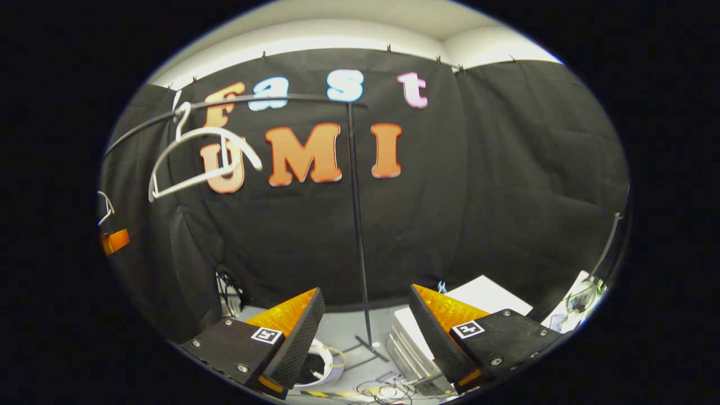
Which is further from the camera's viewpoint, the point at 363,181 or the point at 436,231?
the point at 436,231

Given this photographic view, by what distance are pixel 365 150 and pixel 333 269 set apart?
32.29 inches

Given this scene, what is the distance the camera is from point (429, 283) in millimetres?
1261

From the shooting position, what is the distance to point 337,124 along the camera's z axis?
2.762 ft

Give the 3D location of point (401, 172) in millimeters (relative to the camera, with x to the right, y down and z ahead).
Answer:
(221, -215, 978)

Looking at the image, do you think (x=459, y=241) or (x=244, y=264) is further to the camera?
(x=459, y=241)

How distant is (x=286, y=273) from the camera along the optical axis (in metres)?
1.008

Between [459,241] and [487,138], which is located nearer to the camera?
[487,138]

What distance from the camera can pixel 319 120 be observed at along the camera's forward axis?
0.818 metres

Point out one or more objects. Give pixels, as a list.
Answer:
- hanger (199,160)

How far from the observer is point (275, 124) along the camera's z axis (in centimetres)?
77.9

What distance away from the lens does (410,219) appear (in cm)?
106.5

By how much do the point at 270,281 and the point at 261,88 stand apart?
1.375 meters

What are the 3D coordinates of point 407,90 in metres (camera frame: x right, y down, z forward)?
(0.273, -0.792, 0.843)

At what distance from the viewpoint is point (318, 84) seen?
0.754 metres

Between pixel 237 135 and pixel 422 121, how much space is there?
3.484ft

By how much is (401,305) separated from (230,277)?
1.327 m

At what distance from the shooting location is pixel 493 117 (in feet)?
2.649
